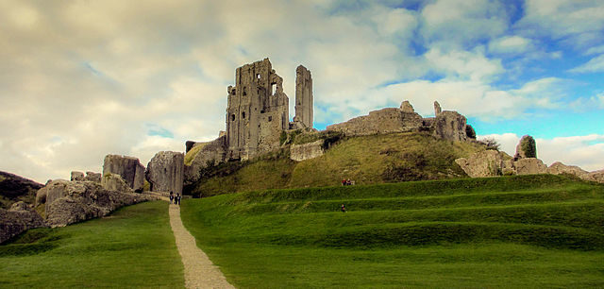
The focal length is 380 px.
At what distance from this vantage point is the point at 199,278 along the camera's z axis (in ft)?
37.6

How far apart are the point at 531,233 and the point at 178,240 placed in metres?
16.5

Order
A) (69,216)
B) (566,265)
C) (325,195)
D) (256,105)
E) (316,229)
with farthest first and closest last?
(256,105) → (325,195) → (69,216) → (316,229) → (566,265)

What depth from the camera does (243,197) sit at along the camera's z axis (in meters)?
30.8

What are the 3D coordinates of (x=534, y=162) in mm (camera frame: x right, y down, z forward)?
(18721, 1481, 30953)

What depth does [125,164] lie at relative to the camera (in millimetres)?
45031

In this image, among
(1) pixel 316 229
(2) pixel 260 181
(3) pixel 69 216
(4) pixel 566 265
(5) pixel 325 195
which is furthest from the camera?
(2) pixel 260 181

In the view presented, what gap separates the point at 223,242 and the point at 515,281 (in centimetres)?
1347

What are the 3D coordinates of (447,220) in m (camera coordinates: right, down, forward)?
(7.44, 3.88, 19.62)

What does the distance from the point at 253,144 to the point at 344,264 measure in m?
47.4

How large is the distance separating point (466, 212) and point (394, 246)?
215 inches

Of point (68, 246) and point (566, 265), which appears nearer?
point (566, 265)

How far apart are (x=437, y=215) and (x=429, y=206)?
2.82 metres

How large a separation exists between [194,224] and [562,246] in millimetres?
20928

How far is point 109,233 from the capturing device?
799 inches

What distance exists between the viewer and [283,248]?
1775 cm

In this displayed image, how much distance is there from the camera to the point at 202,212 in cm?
3144

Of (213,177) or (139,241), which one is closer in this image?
(139,241)

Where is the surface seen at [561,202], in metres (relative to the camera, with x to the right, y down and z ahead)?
(13.84, 3.10, 20.55)

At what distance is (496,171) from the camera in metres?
31.7

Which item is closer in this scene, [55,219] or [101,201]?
[55,219]

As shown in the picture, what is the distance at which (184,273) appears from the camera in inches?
475

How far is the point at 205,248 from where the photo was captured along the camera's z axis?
17312 mm
